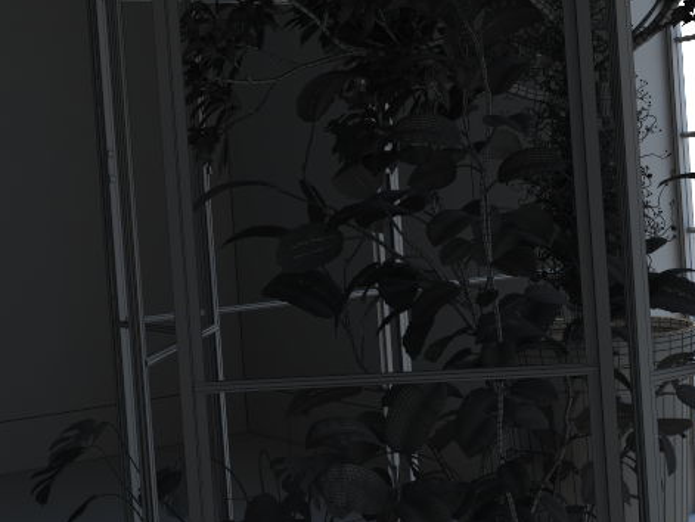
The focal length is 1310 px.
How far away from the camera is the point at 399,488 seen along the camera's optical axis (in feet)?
8.34

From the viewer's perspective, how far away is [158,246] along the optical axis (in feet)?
27.3

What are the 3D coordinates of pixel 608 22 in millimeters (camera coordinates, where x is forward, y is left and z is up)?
(2434, -484, 443)

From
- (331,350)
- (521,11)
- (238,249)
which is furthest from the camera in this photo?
(238,249)

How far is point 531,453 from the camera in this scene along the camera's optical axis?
344 cm

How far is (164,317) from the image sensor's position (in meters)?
4.57

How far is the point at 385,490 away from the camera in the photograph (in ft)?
8.56

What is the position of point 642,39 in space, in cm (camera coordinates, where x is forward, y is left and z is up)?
(341, -77, 58)

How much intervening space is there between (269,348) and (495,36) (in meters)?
5.21

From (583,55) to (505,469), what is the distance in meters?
0.89

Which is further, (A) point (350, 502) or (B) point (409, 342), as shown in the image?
(B) point (409, 342)

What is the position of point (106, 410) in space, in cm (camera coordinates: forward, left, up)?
(812, 150, -93)

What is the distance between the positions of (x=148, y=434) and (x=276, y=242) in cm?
518

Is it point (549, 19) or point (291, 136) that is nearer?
point (549, 19)

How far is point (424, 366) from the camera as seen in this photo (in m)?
6.95

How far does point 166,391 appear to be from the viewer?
27.4 feet

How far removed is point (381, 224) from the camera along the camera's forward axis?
369cm

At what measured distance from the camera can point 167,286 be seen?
8341 mm

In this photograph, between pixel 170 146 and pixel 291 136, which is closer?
pixel 170 146

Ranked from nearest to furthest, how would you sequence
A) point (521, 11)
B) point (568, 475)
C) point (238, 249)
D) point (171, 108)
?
1. point (171, 108)
2. point (521, 11)
3. point (568, 475)
4. point (238, 249)

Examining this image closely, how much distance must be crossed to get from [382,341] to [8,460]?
11.7 ft

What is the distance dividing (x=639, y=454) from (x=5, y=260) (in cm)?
590

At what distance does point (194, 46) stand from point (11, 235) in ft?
16.5
